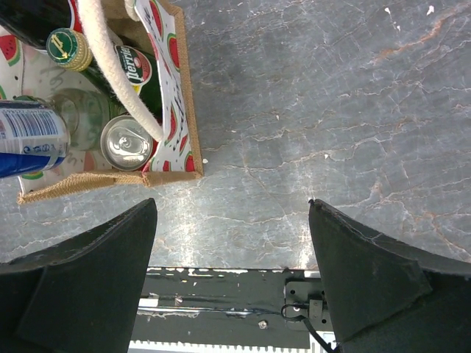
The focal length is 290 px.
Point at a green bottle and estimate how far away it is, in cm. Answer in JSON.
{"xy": [68, 48], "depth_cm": 20.0}
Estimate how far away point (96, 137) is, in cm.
28.8
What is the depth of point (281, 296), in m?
0.389
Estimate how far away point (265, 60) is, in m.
0.363
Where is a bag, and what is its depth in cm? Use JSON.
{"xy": [177, 156], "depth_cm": 32.3}
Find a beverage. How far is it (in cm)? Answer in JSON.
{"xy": [34, 139], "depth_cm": 20.7}
